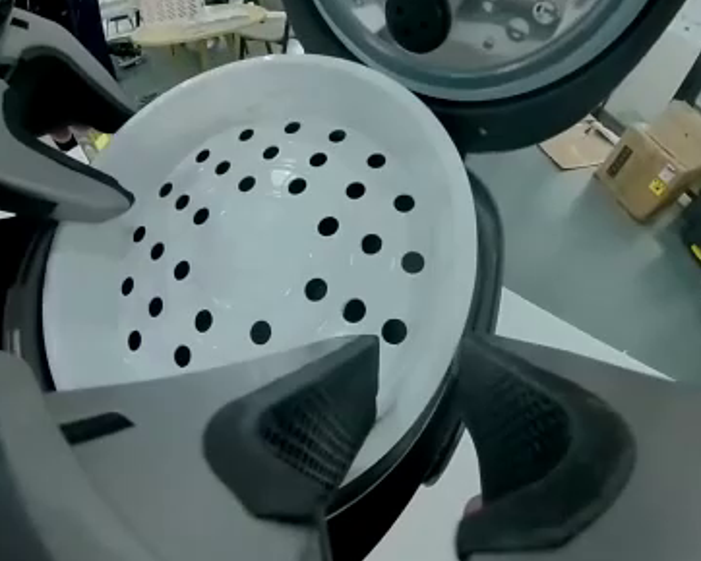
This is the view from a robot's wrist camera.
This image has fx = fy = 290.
<question>Distance of point (568, 285) from the lens?
Options: 0.537 meters | 0.245 meters | 0.112 meters | 1.176 meters</question>
<answer>1.176 meters</answer>
<question>What is the depth value of point (678, 337)?
Options: 0.224 meters | 0.976 meters | 0.107 meters | 0.468 meters</question>
<answer>0.976 meters</answer>
<question>I want to know how far point (320, 89) is from the camera.
Options: 0.078 meters | 0.135 meters</question>
<answer>0.135 meters</answer>
<question>Between point (279, 59) and point (680, 337), which is nearer the lens?
Options: point (279, 59) | point (680, 337)</question>
<answer>point (279, 59)</answer>
<question>Point (674, 47) or point (657, 99), farther from camera?
Options: point (674, 47) | point (657, 99)</question>
<answer>point (657, 99)</answer>
